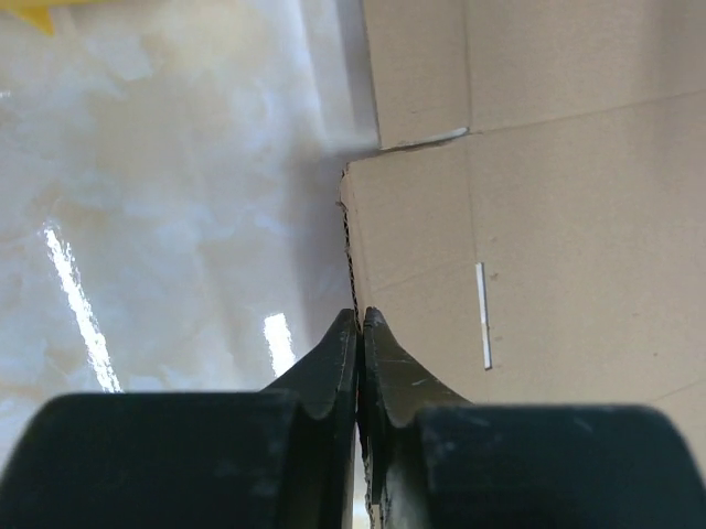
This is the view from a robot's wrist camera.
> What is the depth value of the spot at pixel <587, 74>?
Relative to the camera, the spot at pixel <587, 74> sits at a depth of 19.7 centimetres.
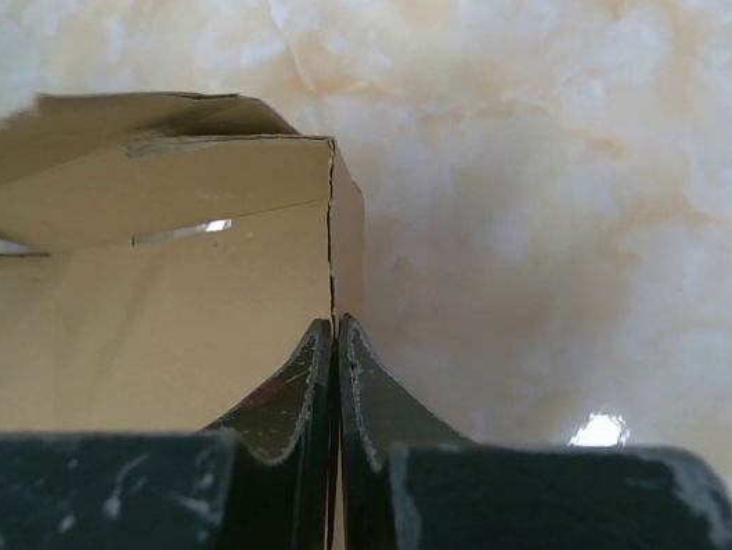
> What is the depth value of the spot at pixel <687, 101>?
Relative to the camera, the spot at pixel <687, 101> sits at a depth of 20.7 centimetres.
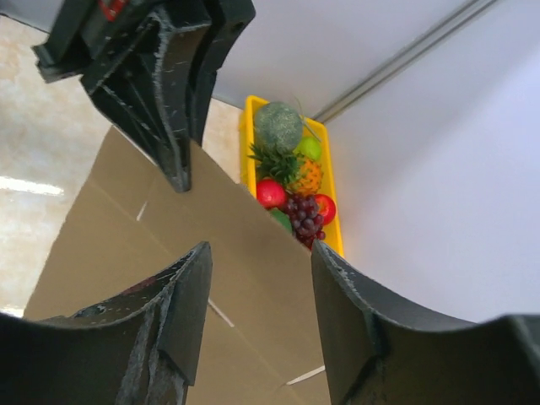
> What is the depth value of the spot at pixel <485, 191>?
Relative to the camera, the spot at pixel <485, 191> sits at a depth of 56.1 centimetres.
